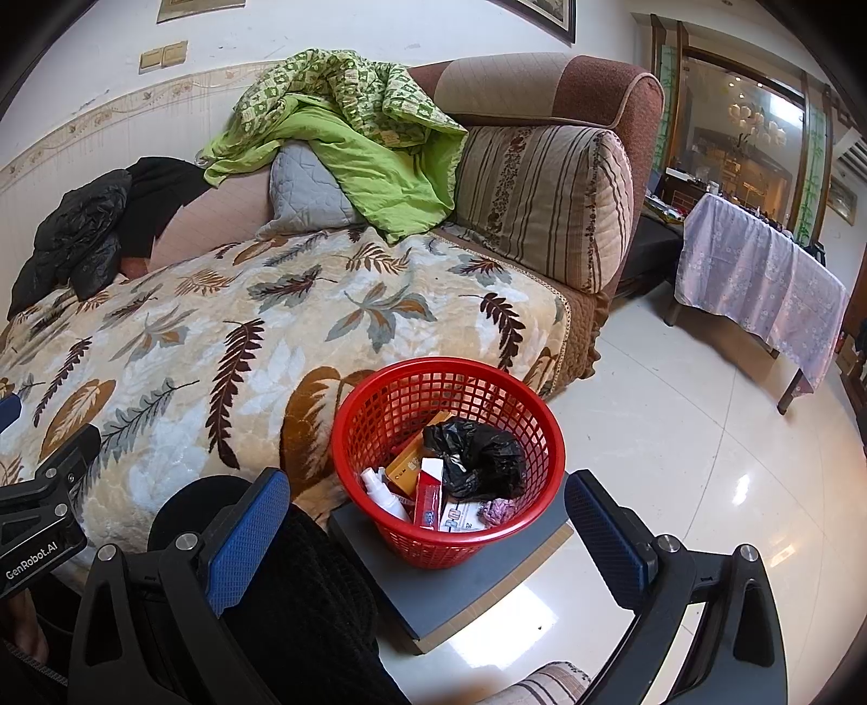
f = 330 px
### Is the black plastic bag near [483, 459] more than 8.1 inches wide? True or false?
false

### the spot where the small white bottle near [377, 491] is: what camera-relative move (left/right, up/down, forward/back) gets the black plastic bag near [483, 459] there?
left by 4.2 inches; down by 1.4 inches; forward by 0.0 inches

